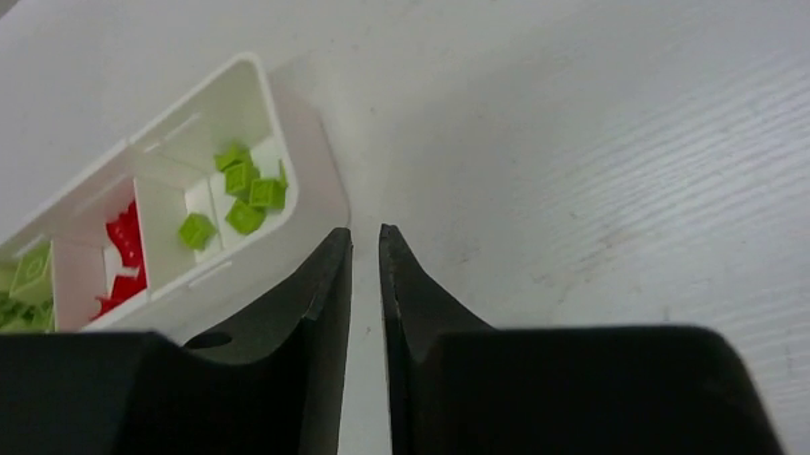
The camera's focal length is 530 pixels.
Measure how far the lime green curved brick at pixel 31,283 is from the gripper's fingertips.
294 millimetres
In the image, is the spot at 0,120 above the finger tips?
yes
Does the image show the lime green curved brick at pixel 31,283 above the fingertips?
no
